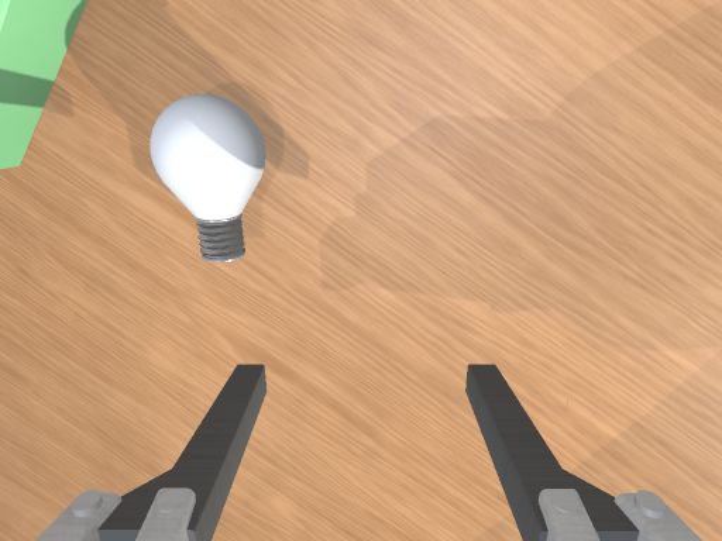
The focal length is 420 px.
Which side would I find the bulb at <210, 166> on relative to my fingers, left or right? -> From what I can see, left.
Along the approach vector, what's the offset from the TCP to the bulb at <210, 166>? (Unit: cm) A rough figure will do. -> About 3 cm, forward only.
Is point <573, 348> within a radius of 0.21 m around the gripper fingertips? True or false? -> true
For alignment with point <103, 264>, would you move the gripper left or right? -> Confirmed: left.
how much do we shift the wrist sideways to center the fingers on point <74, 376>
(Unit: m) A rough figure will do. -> Roughly 0.17 m to the left.
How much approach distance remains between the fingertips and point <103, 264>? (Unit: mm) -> 89 mm or so.
